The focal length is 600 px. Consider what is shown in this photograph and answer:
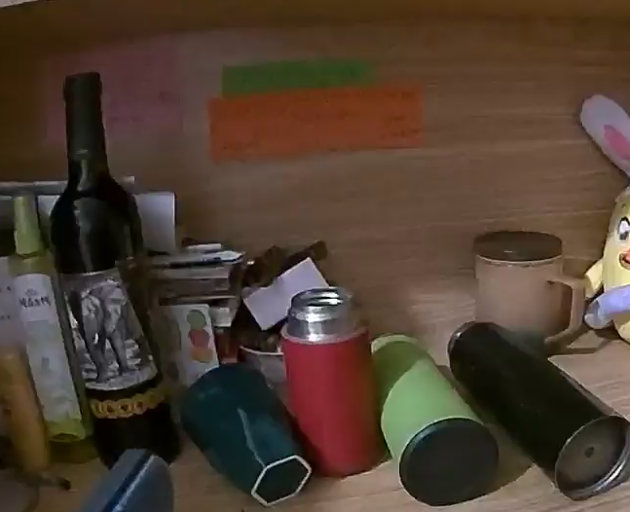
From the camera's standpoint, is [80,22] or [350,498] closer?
[350,498]

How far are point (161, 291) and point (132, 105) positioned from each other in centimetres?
20.3

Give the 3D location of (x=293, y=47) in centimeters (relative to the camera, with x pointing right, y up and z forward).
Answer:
(-2.6, 20.4, 56.3)

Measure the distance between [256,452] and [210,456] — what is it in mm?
43

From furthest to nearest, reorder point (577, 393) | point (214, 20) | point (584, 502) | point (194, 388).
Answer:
point (214, 20)
point (194, 388)
point (577, 393)
point (584, 502)

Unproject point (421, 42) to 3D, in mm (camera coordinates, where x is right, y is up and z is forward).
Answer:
(101, 216, 569)

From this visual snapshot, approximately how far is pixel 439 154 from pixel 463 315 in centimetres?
17.9

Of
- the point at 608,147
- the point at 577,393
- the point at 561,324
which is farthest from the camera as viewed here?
the point at 608,147

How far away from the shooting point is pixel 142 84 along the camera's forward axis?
560 millimetres

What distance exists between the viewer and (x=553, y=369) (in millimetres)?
415

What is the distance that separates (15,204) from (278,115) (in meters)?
0.270

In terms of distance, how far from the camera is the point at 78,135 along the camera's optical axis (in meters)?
0.396

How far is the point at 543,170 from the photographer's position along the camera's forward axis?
61.0 cm

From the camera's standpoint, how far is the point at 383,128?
1.930 ft

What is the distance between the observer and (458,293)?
0.633 meters

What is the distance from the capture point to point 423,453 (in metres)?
0.352

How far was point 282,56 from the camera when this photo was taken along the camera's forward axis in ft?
1.852

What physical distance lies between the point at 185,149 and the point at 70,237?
209mm

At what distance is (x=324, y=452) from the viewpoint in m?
0.406

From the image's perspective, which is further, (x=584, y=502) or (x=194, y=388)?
(x=194, y=388)

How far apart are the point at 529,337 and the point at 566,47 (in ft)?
1.034

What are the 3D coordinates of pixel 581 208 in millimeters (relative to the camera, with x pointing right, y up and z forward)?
(296, 56, 622)

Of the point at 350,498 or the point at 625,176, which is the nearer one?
the point at 350,498
